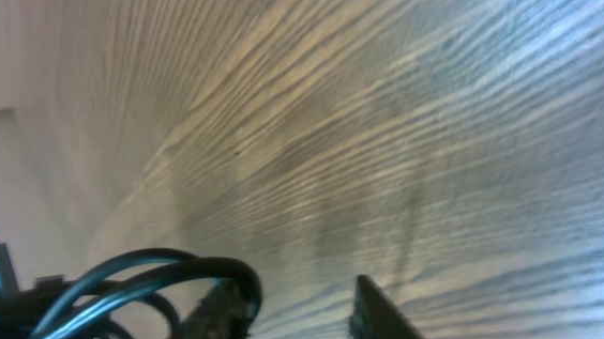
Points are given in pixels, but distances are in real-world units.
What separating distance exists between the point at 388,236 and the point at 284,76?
10.6cm

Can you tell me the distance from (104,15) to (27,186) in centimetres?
71.9

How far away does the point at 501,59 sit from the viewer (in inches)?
4.84

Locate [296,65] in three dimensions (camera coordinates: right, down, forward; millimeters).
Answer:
(-3, -57, 189)

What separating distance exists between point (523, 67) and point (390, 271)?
122 millimetres

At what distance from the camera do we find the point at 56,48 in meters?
0.464

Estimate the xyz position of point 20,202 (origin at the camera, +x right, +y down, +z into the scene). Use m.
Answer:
(-0.661, 0.078, 0.822)

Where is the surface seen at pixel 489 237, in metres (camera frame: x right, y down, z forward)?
(0.081, 0.030, 0.148)

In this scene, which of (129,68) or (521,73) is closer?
(521,73)

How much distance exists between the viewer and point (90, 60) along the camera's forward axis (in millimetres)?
392

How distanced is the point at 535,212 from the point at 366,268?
0.325ft

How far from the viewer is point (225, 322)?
0.225ft

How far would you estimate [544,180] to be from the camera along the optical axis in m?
0.127

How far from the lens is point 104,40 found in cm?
34.8

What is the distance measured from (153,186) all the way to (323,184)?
0.254 meters

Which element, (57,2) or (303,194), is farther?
(57,2)

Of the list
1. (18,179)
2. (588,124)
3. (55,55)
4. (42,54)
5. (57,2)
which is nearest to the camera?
(588,124)

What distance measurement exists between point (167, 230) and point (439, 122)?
34.3 centimetres

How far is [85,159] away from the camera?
0.546m

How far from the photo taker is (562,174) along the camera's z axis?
0.122 metres

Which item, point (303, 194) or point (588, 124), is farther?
point (303, 194)

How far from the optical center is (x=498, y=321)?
0.159 meters

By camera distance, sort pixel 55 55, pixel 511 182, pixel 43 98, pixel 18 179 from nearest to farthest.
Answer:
1. pixel 511 182
2. pixel 55 55
3. pixel 43 98
4. pixel 18 179
